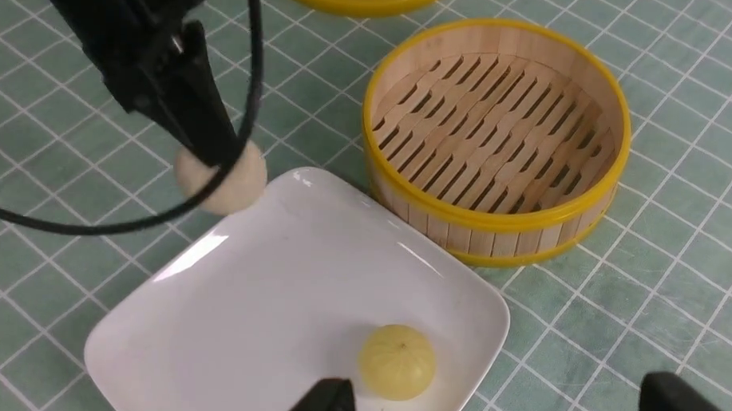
If the arm reached for the image centre instead of the basket at <499, 126>, which way would it need to shift to reach the basket at <499, 126>, right or left?
right

Measuring x from the photo's centre, increasing to the right, is the off-white bun's horizontal error positive or negative?
negative

Mirror this picture across its vertical midline: is the off-white bun now left or right of centre?
right

